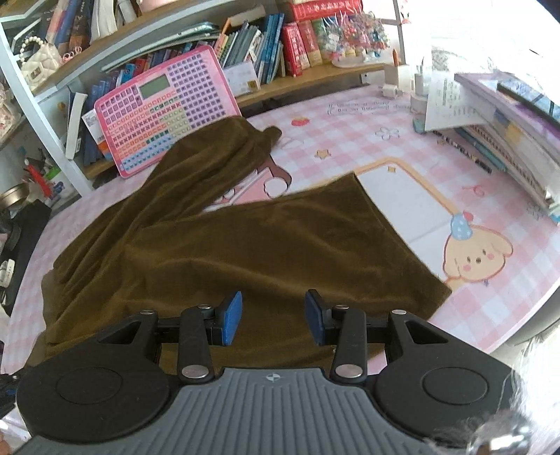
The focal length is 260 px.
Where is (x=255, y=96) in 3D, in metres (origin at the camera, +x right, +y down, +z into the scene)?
(-0.037, -0.327, 0.559)

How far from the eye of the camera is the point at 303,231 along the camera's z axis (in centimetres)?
28.7

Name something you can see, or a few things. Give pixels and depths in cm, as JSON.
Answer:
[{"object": "pink checked table cover", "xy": [482, 315], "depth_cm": 17.5}, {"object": "bookshelf", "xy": [273, 46], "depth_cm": 53.1}, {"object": "pink keyboard toy", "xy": [165, 108], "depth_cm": 51.0}]

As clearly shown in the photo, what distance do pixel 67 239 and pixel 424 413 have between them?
64.5cm

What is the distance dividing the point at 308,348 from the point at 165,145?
525 mm

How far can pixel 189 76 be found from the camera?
19.59 inches

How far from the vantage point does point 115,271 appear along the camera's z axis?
30.0 centimetres

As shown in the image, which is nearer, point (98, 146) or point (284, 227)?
point (284, 227)

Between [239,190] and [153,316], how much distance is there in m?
0.313

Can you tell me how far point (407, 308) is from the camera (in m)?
0.200

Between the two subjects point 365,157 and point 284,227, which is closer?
point 284,227

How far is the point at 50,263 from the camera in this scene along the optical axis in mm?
422

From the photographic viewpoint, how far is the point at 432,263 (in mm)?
227

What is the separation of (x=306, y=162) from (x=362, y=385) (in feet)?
1.198

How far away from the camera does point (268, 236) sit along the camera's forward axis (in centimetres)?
29.3

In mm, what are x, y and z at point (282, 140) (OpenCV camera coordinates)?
(21, -169, 453)

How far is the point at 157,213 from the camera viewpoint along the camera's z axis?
1.205 feet

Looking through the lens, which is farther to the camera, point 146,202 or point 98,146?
point 98,146
